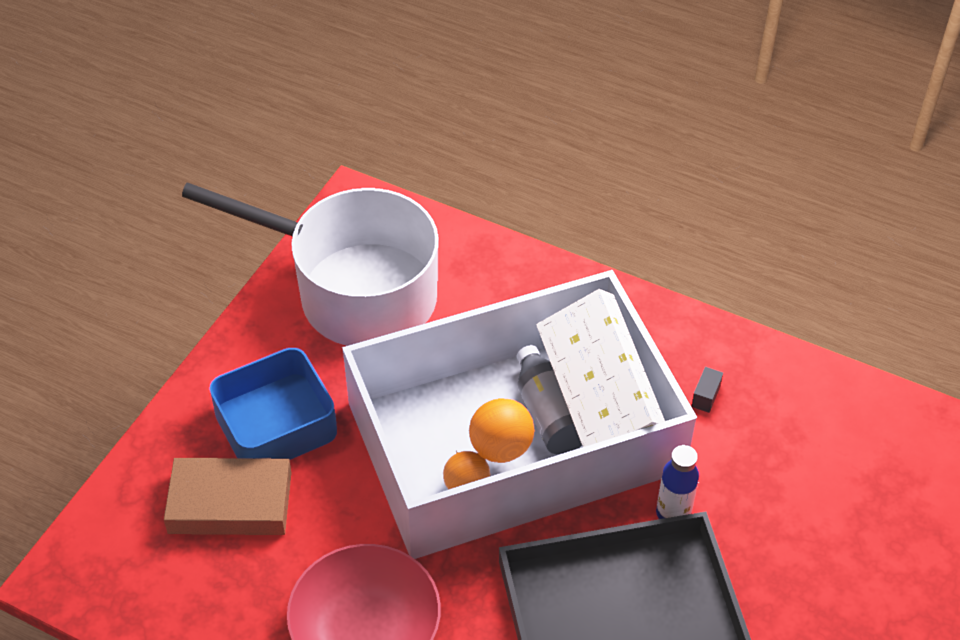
From the block located at (707, 389) to the bin located at (274, 407) it is 0.6 meters.
Of the spot at (637, 69) and the pot located at (354, 260), the one in front from the camera's view is the pot located at (354, 260).
Relative to the camera, the bin located at (274, 407) sits at a depth of 2.0 meters.
